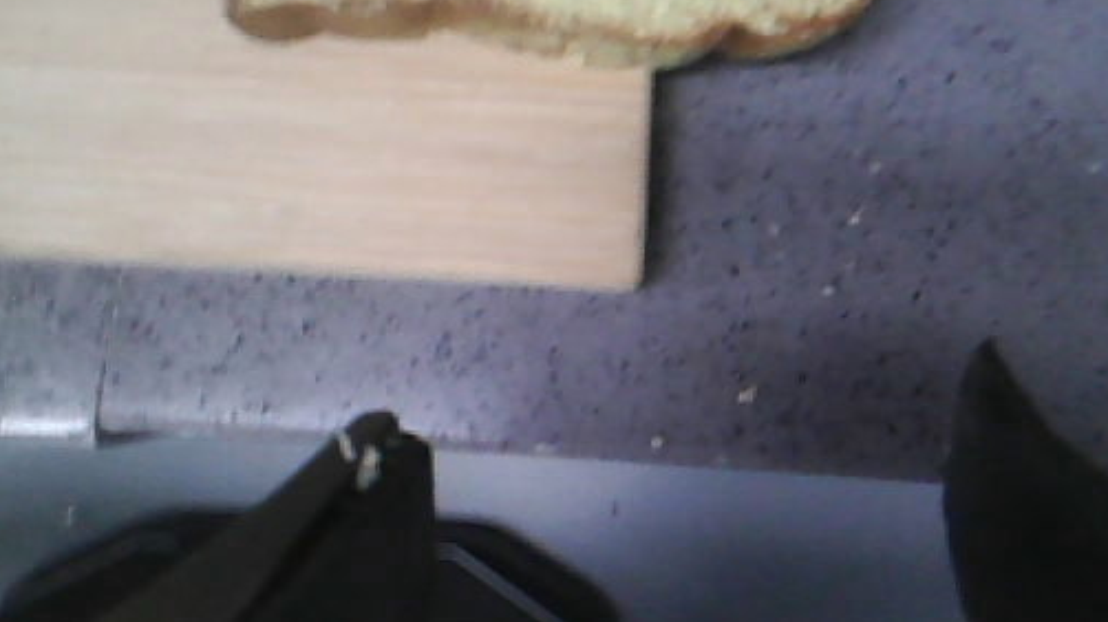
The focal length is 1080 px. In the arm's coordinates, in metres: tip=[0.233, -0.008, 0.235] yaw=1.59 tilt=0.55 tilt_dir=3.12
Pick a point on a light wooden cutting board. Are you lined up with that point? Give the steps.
Light wooden cutting board: at (135, 133)
Going straight down, the gripper lands at: (674, 439)
Offset right in the picture ~ -0.114 m
Offset up in the picture ~ 0.067 m
Picture right, in the arm's axes = (cos(yaw), sin(yaw)) = (cos(1.59), sin(1.59)) = (-0.019, 1.000)
Picture up, in the arm's axes = (-sin(yaw), cos(yaw)) = (-1.000, -0.019)
Move = offset right * picture right + offset up * picture up = -0.114 * (-0.019, 1.000) + 0.067 * (-1.000, -0.019) = (-0.065, -0.115) m
Target = tip + move = (0.233, -0.008) + (-0.065, -0.115) = (0.168, -0.123) m
Length of the move = sqrt((-0.065)**2 + (-0.115)**2) = 0.132 m
Lined up (within 0.02 m)? 0.132 >= 0.02, so no
